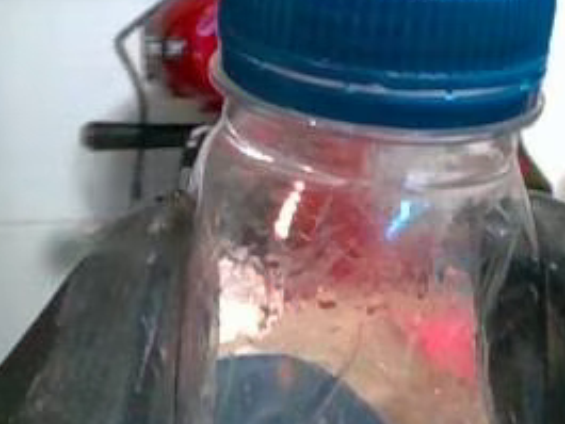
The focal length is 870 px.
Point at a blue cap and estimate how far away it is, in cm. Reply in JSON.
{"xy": [384, 18], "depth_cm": 6.9}
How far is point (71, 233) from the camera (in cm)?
88.8
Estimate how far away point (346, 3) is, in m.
0.070
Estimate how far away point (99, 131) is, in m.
0.781
